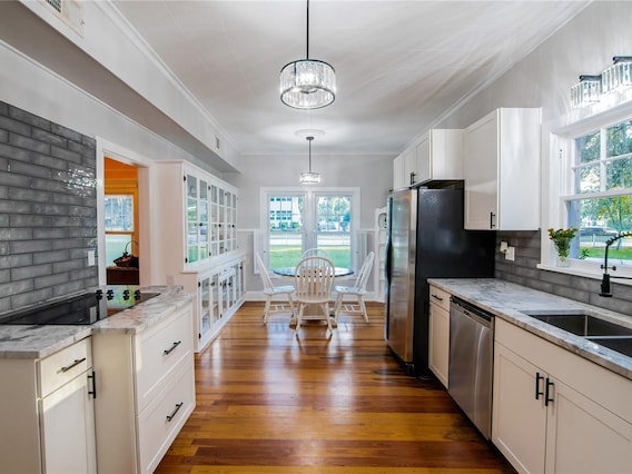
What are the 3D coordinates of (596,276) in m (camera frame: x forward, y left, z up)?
(1.78, -1.61, -0.23)

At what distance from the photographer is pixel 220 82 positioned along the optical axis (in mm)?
2933

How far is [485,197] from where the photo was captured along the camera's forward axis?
237cm

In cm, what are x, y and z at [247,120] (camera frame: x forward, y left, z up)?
(398, 87, 148)

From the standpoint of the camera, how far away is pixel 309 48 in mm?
2397

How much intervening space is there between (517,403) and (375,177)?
14.8 ft

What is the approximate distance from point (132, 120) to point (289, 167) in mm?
3159

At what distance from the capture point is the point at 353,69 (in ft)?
8.86

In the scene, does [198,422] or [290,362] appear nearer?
[198,422]

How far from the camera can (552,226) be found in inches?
85.3

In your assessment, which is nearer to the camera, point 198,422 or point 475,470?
point 475,470

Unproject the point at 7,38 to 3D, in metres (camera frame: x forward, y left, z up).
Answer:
(1.56, 1.54, 0.99)

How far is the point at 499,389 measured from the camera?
1.79 m

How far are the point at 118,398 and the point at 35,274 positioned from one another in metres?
0.92

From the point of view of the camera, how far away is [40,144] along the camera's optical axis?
1834 mm

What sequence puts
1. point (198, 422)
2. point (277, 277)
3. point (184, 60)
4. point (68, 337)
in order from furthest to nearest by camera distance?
point (277, 277), point (184, 60), point (198, 422), point (68, 337)

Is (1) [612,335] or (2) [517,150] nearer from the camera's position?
(1) [612,335]

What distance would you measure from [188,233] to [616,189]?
3426 millimetres

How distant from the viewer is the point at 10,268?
1639 mm

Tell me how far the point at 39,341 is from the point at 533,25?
3.26m

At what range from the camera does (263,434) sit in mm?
2023

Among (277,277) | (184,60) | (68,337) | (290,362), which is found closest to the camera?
(68,337)

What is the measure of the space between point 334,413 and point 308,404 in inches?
8.5
